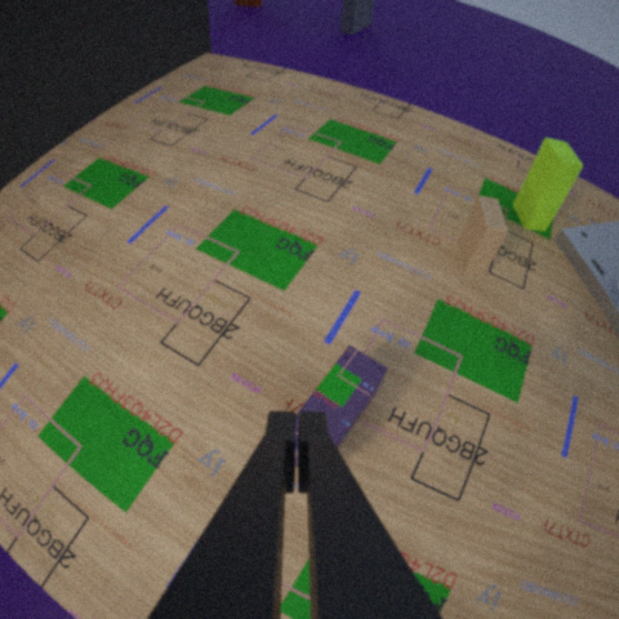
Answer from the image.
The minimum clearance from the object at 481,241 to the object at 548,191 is 7.6 cm.
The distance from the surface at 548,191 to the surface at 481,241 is 11.9 cm.
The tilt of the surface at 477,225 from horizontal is 90 deg.
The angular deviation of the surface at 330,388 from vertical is 90 deg.
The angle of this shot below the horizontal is 56 deg.
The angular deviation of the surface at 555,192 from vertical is 0 deg.
